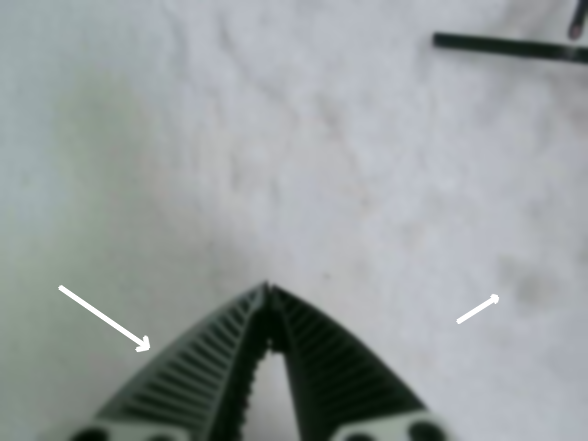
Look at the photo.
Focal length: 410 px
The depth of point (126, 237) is 18 cm.
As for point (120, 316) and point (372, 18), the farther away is point (120, 316).
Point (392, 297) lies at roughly 15 cm from the camera.
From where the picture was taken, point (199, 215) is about 17 cm away.
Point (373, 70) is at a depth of 15 cm.
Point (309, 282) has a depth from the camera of 16 cm.
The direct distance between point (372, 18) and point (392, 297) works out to 10 cm.
